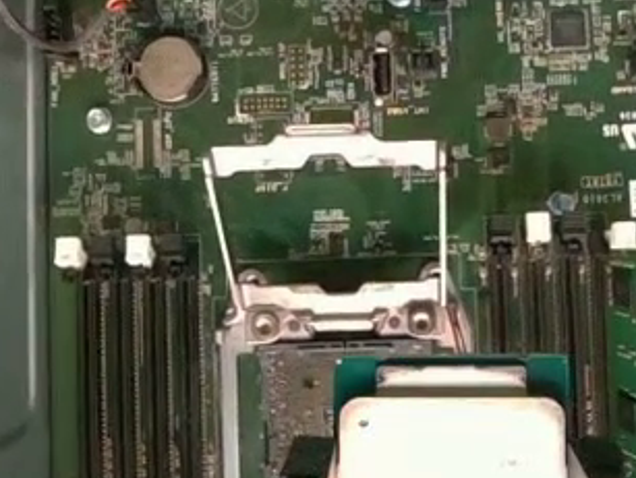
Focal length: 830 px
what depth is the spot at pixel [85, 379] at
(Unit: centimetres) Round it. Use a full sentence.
The spot at pixel [85, 379] sits 26 centimetres from the camera.
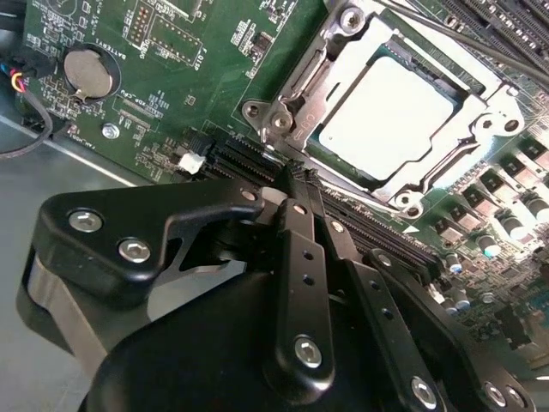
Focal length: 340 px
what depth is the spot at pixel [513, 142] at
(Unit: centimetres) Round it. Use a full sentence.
The spot at pixel [513, 142] sits 15 centimetres from the camera.
